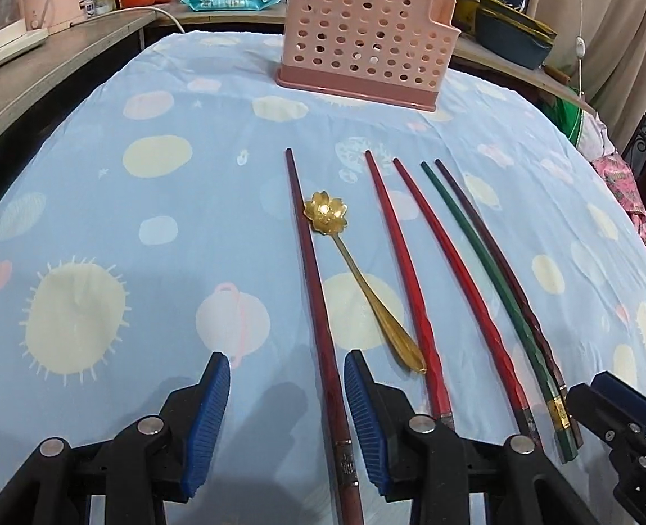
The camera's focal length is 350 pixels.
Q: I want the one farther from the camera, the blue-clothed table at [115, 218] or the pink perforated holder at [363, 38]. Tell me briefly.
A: Probably the pink perforated holder.
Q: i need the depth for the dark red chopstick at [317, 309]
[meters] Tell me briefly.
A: It's 0.166 m away.
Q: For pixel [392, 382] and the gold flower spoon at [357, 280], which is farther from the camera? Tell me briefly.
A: The gold flower spoon at [357, 280] sits farther back.
